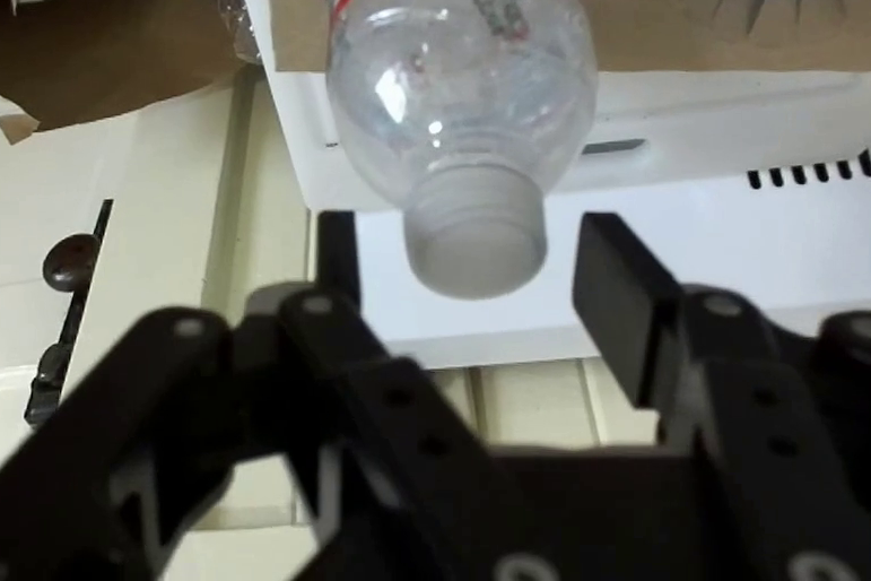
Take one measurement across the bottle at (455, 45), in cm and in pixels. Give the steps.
Actual size ~ 5.8 cm
Edges: (328, 48), (592, 42)
Size in pixels = sqrt((592 - 328)**2 + (48 - 42)**2) = 264 px
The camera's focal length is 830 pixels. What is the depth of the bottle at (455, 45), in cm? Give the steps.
Distance from the camera = focal length * actual size / size in pixels = 830 * 5.8 / 264 = 18.2 cm
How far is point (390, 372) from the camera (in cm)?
10.0
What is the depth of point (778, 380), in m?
0.10
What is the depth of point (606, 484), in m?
0.09
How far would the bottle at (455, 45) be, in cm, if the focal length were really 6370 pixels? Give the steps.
Distance from the camera = focal length * actual size / size in pixels = 6370 * 5.8 / 264 = 139.9 cm
